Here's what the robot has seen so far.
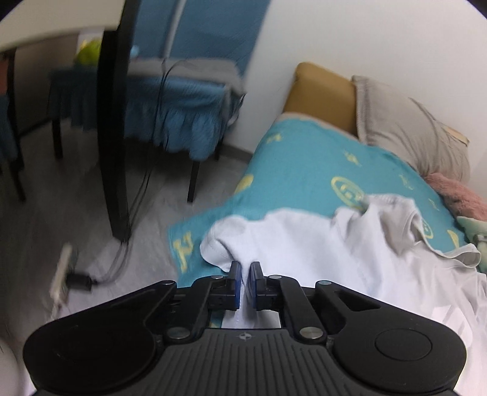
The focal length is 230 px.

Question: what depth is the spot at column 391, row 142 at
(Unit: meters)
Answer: 0.598

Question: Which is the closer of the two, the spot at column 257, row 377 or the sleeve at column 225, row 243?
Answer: spot at column 257, row 377

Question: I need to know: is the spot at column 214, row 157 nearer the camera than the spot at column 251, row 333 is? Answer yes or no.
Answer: No.

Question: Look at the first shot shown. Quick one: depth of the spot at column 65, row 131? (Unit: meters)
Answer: 0.852

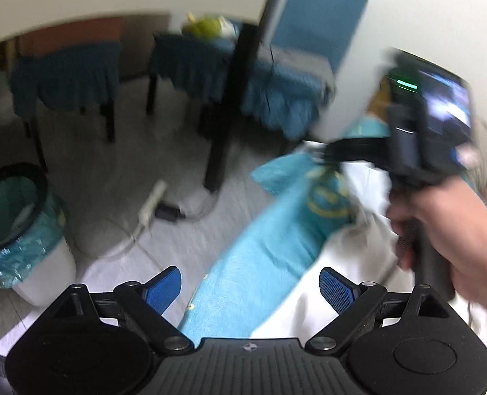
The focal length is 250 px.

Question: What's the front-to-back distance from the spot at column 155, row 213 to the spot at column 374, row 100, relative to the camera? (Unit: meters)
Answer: 0.174

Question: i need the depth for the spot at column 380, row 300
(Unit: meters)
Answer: 0.077

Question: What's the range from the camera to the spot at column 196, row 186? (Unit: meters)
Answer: 0.839

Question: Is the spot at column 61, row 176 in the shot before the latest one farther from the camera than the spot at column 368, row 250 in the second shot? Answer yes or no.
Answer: Yes.

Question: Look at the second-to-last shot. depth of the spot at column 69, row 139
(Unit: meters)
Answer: 0.854

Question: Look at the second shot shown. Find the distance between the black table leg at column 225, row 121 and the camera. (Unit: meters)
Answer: 0.678

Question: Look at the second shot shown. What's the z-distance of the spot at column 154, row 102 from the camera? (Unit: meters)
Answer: 1.096

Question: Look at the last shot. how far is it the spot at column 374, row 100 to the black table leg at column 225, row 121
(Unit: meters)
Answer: 0.644

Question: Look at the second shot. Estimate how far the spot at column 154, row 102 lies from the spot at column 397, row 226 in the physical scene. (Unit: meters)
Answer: 1.182

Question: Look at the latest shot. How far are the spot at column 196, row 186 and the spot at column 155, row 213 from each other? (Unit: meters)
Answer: 0.193

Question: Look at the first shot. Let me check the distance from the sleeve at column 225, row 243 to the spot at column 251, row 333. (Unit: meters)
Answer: 0.122

